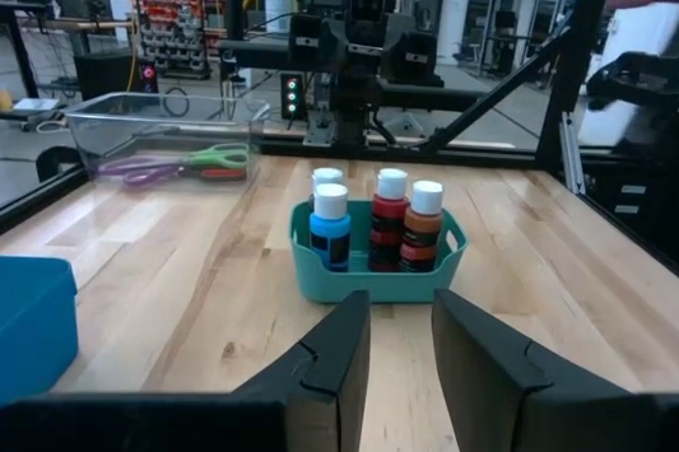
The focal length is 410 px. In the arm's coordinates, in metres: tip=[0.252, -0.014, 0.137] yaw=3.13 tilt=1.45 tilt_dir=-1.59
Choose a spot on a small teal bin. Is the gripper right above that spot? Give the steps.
Small teal bin: pixel (14, 292)
Going straight down, the gripper lands: below the image
Gap right in the image ≈ -0.248 m
Gap up in the image ≈ 0.143 m
Image right, in the arm's axes = (cos(yaw), sin(yaw)) = (cos(3.13), sin(3.13)) = (-1.000, 0.012)
Image up, in the arm's axes = (-sin(yaw), cos(yaw)) = (-0.012, -1.000)
Move = gap right × image right + gap up × image up = -0.248 × (-1.000, 0.012) + 0.143 × (-0.012, -1.000) = (0.246, -0.146) m
New position = tip + move = (0.252, -0.014) + (0.246, -0.146) = (0.498, -0.160) m
Length of the move = √(0.246² + (-0.146)²) = 0.286 m
Lined up (within 0.02 m)? 0.286 ≥ 0.02, so no
